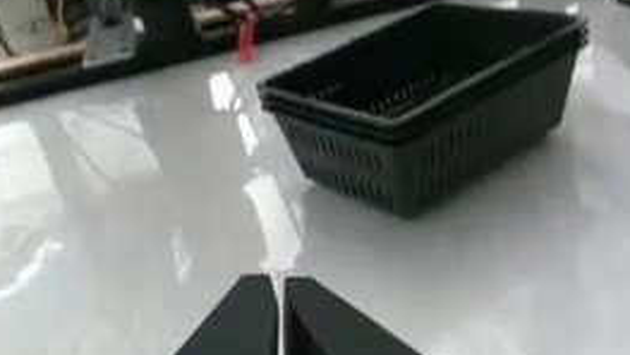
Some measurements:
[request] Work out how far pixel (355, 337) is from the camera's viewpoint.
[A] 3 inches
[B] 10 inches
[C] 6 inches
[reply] A
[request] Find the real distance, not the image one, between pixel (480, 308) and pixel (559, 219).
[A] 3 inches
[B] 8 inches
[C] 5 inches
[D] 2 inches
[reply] A
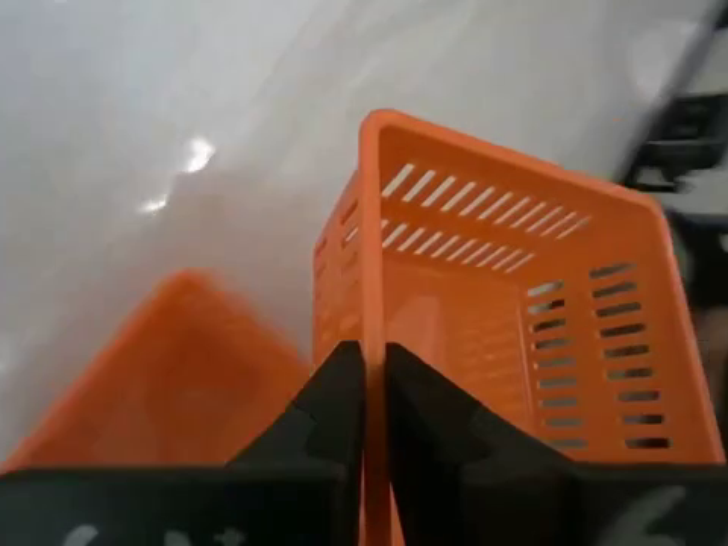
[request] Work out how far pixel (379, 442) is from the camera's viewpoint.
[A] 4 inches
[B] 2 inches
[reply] A
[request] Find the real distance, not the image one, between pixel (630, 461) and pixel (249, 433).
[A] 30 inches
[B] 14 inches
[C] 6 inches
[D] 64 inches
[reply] C
